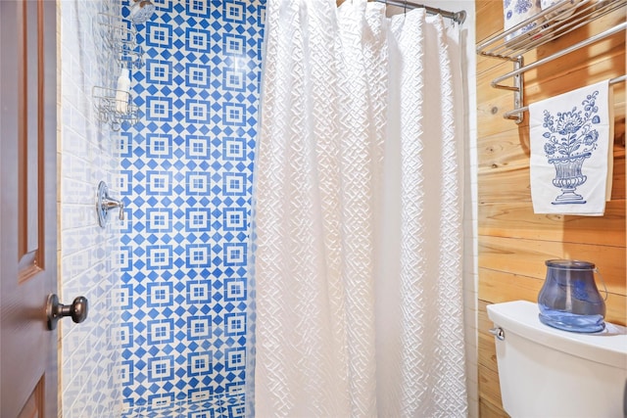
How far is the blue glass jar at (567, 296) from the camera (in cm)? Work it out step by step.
Endpoints: (571, 260), (571, 332)
Physical size ≈ 19.9 cm
Size in pixels = 332 - 260 = 72 px
Focal length ≈ 360 px
Distance from the camera = focal length × physical size / size in pixels = 360 × 19.9 / 72 = 99.5 cm
